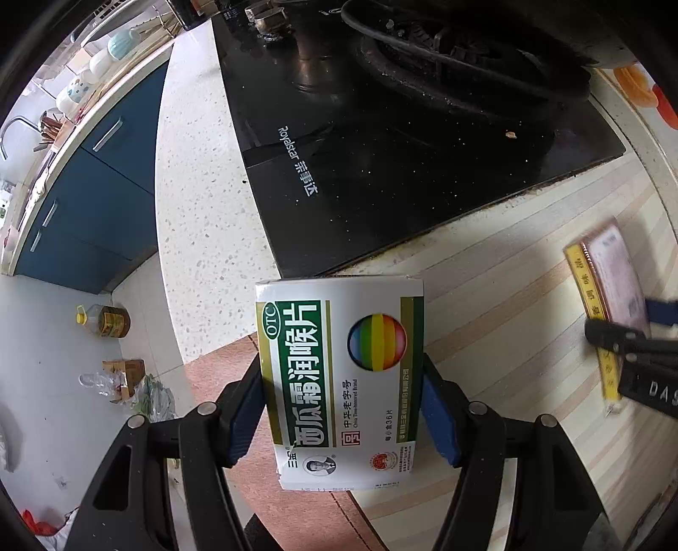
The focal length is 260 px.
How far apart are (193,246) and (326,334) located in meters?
0.141

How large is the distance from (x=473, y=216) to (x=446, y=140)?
6.4cm

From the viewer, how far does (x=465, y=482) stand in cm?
4.9

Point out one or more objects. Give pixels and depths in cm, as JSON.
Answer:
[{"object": "green-and-white box", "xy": [340, 377], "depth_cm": 10.4}]

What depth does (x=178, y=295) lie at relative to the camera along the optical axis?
169 mm

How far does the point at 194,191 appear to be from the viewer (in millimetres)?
191

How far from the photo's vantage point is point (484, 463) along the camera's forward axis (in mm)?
53

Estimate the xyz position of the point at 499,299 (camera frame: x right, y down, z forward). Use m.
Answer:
(0.099, 0.006, 0.141)

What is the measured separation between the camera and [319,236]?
0.518 ft

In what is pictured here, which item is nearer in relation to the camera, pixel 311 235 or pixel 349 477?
pixel 349 477

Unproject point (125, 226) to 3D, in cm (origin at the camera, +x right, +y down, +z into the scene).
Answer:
(-90.7, -26.7, 78.8)

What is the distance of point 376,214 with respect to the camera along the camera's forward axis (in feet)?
0.512

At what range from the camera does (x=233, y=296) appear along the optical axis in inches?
6.46

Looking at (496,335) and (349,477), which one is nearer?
(349,477)

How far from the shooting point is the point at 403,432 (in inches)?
4.11

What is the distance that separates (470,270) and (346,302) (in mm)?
92

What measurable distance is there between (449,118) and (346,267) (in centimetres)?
15.1
